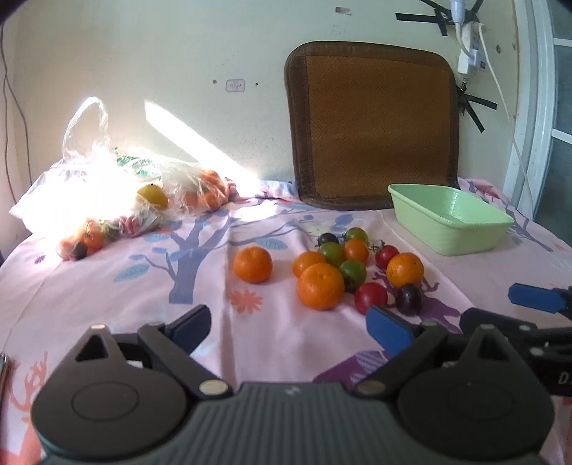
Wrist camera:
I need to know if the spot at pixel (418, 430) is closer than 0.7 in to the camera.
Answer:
no
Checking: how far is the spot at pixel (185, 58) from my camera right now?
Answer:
369 mm
